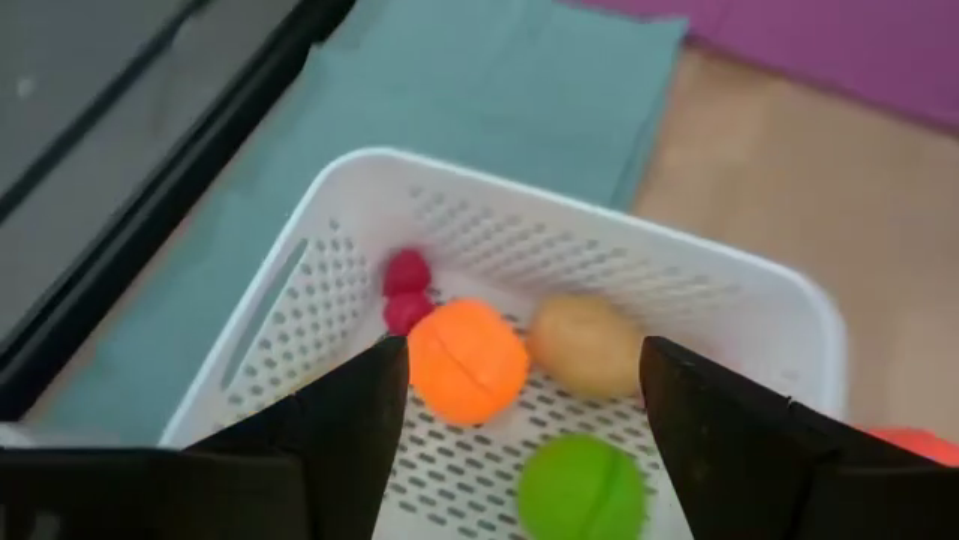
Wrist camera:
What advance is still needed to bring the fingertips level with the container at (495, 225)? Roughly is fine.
0.11 metres ahead.

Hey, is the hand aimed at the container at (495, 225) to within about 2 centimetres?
Yes.

